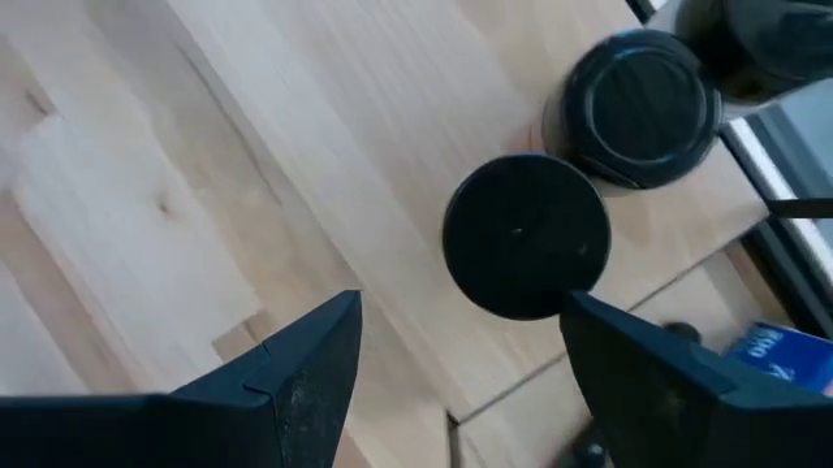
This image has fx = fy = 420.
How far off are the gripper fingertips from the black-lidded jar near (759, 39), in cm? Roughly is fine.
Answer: It's 10 cm.
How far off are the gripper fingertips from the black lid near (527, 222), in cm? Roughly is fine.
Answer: It's 3 cm.
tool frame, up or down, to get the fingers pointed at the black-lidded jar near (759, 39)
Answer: The gripper should go up.
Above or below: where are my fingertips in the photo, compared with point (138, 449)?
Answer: The fingertips appear above point (138, 449) in the photo.
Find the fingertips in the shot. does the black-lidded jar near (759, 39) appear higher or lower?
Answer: The black-lidded jar near (759, 39) is higher in the shot.
